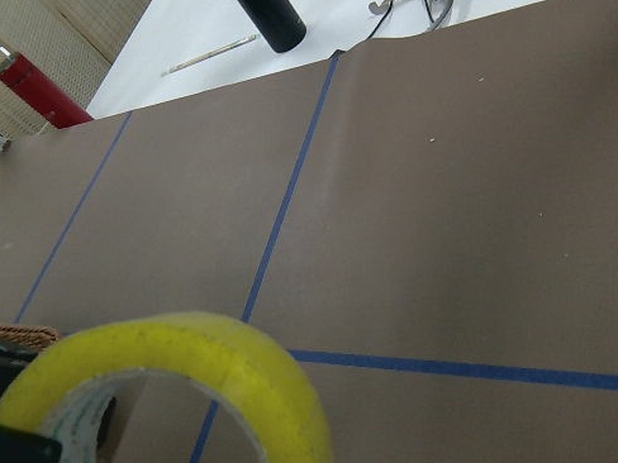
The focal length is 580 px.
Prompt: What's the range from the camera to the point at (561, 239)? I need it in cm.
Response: 44.0

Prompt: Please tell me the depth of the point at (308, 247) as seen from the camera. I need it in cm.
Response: 57.5

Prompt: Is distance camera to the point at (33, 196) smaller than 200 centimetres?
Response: Yes.

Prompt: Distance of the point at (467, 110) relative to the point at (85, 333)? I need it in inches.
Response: 18.1

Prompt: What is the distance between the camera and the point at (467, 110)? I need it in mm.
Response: 564

